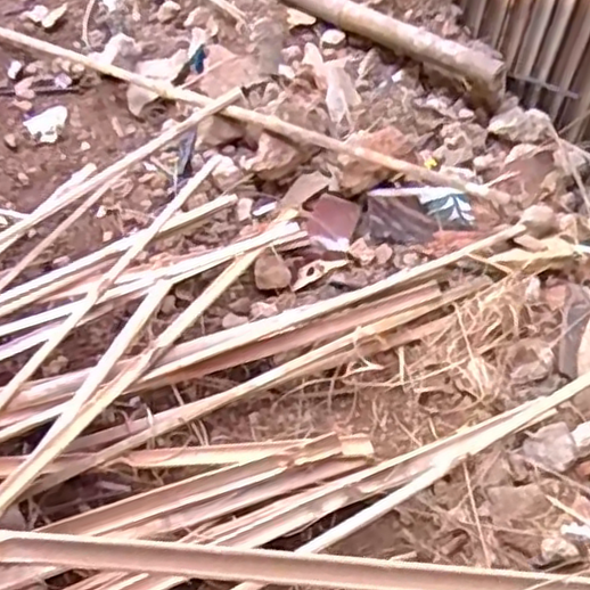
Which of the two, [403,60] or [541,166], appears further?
[403,60]

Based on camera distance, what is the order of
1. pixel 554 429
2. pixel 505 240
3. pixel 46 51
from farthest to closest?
pixel 46 51 → pixel 505 240 → pixel 554 429

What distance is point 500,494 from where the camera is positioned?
2.709 ft

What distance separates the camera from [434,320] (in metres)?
0.950

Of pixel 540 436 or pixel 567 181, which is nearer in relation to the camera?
pixel 540 436

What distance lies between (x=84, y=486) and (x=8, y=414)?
12.2cm

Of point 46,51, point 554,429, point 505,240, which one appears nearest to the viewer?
point 554,429

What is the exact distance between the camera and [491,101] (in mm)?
1069

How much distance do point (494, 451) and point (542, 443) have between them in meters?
0.052

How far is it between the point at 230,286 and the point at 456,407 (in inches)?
12.71

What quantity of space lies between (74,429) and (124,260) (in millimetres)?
255

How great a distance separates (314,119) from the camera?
42.83 inches

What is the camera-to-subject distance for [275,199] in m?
1.072

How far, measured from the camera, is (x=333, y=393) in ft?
2.965

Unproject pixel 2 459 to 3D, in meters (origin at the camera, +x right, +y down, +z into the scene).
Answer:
(-0.332, 0.187, 0.823)

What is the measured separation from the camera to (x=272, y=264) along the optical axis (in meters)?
0.999

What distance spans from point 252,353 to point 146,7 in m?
0.692

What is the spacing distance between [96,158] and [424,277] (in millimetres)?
537

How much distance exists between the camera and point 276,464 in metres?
0.828

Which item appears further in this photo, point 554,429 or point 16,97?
point 16,97

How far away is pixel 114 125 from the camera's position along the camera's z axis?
3.903 ft

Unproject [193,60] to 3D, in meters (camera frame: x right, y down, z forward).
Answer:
(-0.157, -0.346, 1.187)

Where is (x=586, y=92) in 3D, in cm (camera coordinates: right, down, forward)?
(36.4, -24.8, 101.9)
